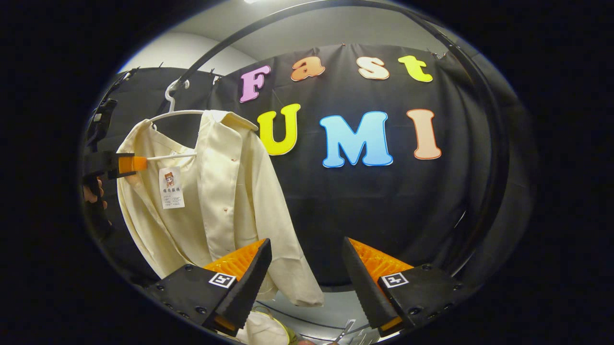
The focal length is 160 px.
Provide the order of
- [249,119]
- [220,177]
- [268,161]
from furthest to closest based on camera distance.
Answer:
[249,119], [268,161], [220,177]

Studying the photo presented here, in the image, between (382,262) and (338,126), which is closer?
(382,262)

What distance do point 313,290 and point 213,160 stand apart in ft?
1.333

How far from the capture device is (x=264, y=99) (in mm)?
853

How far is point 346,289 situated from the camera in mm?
853

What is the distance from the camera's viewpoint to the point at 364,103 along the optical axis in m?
0.692

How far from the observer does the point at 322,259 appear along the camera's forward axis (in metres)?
0.833

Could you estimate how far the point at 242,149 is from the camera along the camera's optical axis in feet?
0.746

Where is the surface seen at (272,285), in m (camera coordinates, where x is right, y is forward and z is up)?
(-0.100, 0.312, -0.341)

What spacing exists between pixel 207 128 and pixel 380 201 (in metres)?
0.766

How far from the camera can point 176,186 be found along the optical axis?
21.6 centimetres

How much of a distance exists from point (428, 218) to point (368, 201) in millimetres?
407

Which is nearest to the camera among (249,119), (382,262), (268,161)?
(382,262)

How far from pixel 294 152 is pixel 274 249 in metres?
0.619

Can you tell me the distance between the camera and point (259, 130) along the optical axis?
871mm

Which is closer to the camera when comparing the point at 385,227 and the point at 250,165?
the point at 250,165

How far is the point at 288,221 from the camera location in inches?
11.21

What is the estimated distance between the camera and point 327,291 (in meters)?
0.865

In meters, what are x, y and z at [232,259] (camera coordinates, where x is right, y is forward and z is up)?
(-0.060, 0.094, -0.075)

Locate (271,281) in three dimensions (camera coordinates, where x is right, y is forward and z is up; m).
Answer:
(-0.101, 0.316, -0.326)

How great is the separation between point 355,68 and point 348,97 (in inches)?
10.49

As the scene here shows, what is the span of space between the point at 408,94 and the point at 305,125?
2.091 ft
